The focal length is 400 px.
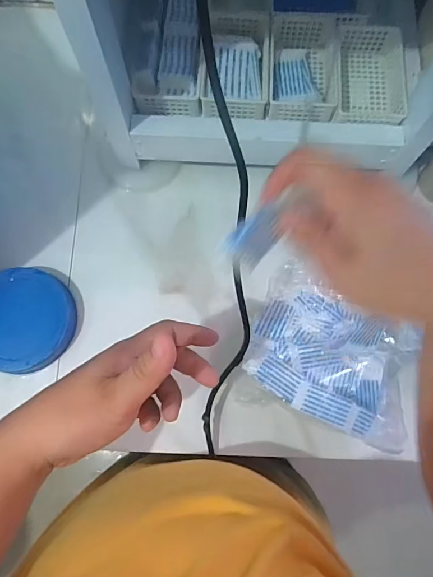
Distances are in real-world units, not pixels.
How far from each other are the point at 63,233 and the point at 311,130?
0.321 m

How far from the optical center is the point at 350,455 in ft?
1.447

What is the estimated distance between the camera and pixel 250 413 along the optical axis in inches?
17.57

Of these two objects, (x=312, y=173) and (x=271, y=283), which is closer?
(x=312, y=173)

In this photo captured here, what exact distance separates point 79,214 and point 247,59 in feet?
0.900

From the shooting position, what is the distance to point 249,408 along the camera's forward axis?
1.469 ft

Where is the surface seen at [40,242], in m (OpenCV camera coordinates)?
(-0.219, -0.057, 0.497)

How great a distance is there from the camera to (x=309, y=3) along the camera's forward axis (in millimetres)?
495

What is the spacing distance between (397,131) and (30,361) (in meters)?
0.479

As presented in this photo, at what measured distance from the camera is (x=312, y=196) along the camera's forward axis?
0.803 ft

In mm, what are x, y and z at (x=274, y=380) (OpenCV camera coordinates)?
(62, 98, 428)

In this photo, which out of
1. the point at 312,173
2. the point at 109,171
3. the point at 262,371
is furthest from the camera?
the point at 109,171

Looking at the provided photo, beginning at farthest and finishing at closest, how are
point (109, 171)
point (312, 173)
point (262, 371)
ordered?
point (109, 171), point (262, 371), point (312, 173)

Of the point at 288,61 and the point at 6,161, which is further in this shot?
the point at 6,161

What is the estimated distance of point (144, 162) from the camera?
0.518m

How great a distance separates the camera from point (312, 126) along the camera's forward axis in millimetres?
444

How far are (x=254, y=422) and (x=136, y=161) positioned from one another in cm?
33.7

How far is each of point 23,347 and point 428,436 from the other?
40.7 centimetres

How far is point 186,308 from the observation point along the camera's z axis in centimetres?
49.1

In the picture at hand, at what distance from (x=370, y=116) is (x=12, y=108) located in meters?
0.468

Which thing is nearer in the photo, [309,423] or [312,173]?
[312,173]

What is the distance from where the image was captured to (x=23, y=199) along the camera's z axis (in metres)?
0.520

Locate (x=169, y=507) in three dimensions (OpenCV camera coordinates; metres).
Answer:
(-0.038, 0.179, 0.326)
